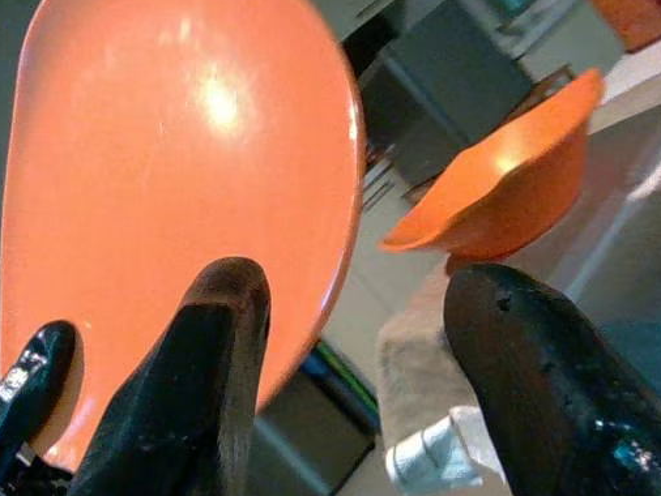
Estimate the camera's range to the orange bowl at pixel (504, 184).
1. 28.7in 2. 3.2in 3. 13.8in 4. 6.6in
3
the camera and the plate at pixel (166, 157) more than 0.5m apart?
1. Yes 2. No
2
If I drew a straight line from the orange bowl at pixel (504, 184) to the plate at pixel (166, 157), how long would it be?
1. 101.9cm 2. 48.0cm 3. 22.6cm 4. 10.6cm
3
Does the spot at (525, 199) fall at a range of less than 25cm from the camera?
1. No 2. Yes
1
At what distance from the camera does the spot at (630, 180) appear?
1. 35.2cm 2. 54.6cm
1
